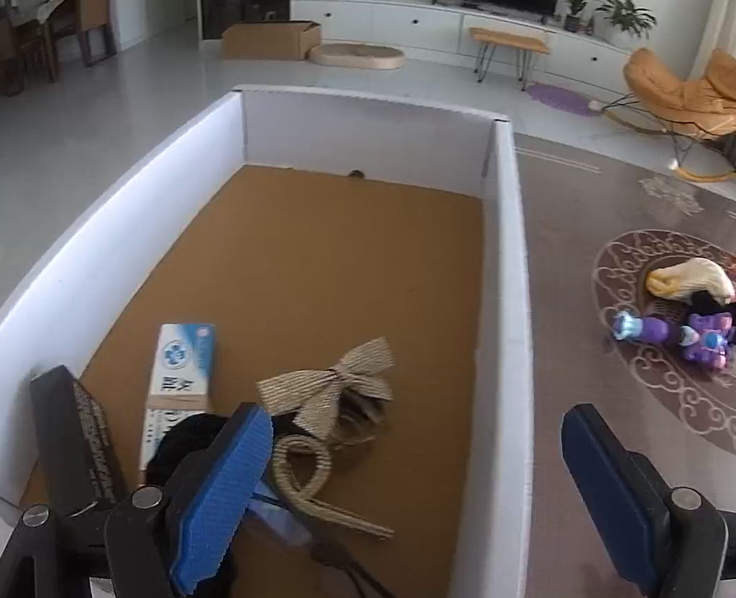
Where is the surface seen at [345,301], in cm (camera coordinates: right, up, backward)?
(-1.6, -0.2, -31.9)

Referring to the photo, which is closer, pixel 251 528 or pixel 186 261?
pixel 251 528

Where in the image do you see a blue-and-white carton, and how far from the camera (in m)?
[182,368], 0.248 m

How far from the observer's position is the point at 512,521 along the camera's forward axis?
13.1 cm

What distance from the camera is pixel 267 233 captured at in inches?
14.89

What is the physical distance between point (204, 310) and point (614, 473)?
0.299m

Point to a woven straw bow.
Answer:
[328,385]

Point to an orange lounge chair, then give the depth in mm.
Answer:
[701, 94], 1444 mm

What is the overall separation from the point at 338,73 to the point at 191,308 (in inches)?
94.07

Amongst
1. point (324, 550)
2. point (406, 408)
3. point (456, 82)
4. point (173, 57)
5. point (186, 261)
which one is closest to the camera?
point (324, 550)

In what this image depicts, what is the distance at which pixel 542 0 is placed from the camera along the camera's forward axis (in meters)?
2.170

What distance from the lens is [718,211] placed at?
47.2cm

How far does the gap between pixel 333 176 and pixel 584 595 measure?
43.5 cm

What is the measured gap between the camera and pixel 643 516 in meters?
0.058

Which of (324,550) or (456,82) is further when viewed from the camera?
(456,82)

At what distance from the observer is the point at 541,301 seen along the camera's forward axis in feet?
1.106

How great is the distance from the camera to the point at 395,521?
0.211 meters

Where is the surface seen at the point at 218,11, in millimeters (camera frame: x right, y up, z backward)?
(-1228, 2207, -2684)

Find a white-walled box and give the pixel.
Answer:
(510, 298)

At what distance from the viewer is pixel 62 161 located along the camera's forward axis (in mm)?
1691

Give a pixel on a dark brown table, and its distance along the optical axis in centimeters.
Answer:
[621, 256], 38.6 centimeters

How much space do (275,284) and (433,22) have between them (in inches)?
107.97
